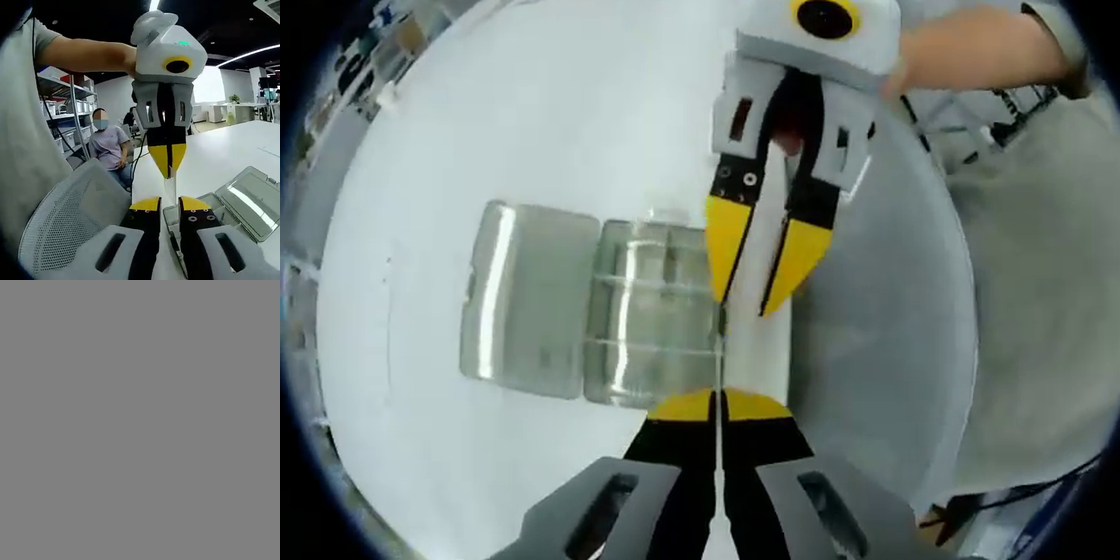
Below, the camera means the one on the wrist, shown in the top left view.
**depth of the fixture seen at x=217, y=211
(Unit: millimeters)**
About 164 mm.

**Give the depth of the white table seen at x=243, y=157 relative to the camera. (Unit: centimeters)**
About 35.6 cm.

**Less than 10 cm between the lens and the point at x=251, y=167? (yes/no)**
No.

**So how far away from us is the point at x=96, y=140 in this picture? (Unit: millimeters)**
About 1298 mm.

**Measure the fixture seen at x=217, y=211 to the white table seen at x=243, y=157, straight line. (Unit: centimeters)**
About 33.6 cm.

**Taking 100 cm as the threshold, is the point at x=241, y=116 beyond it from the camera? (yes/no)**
Yes.

